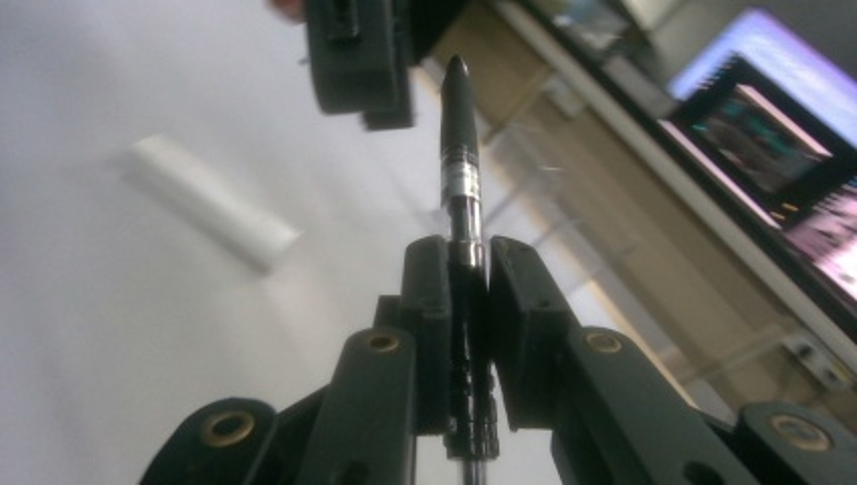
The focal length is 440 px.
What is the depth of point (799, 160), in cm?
178.7
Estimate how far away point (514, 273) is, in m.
0.085
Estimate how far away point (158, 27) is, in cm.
31.7
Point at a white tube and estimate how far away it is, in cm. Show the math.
Position in the image: (245, 227)
Opposite edges: (133, 145), (281, 253)
Apparent size = sqrt((281 - 133)**2 + (253 - 145)**2) = 183 px
Physical size ~ 8.7 cm
Distance from the camera = focal length * physical size / apparent size = 440 * 8.7 / 183 = 20.9 cm
